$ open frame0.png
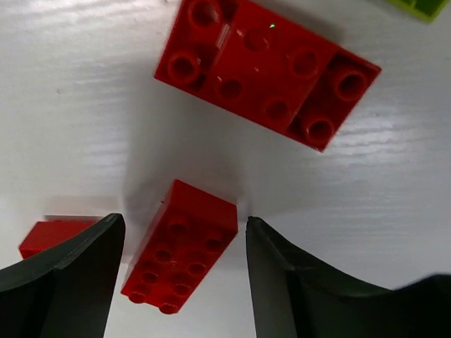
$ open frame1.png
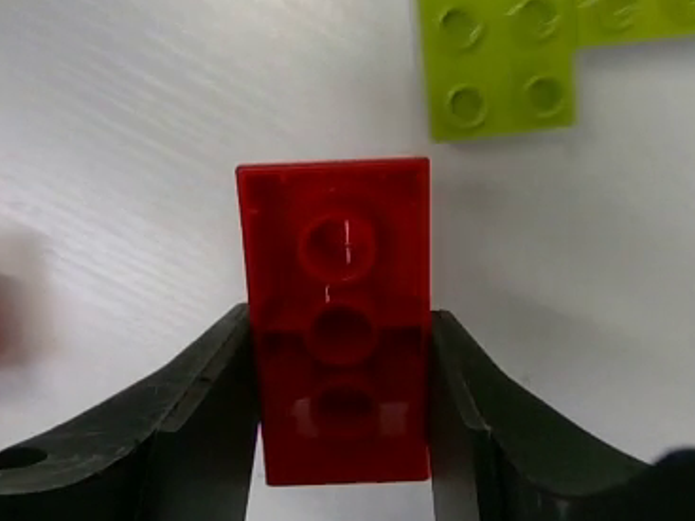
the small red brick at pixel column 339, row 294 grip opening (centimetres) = 3.1
